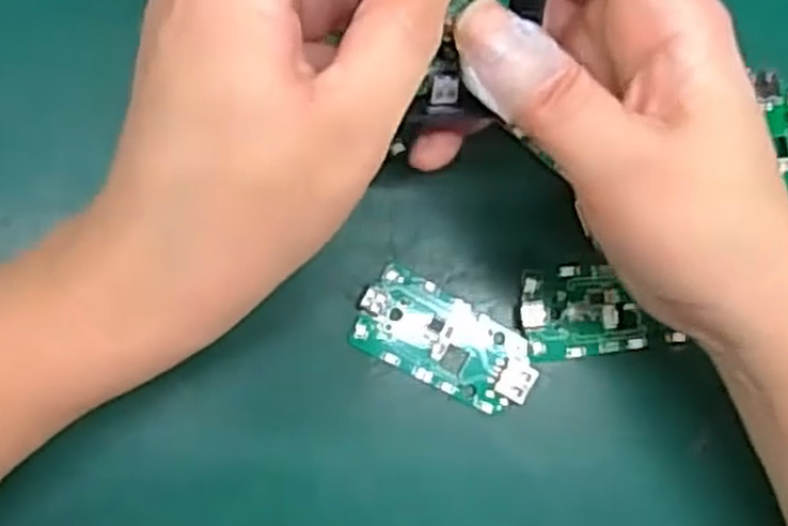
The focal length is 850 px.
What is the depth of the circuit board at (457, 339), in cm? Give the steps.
Endpoints: (360, 298), (533, 388)
Real span ≈ 6.7 cm
Apparent span = √((533 - 360)² + (388 - 298)²) = 195 px
Depth = focal length · real span / apparent span = 850 · 6.7 / 195 = 29.2 cm
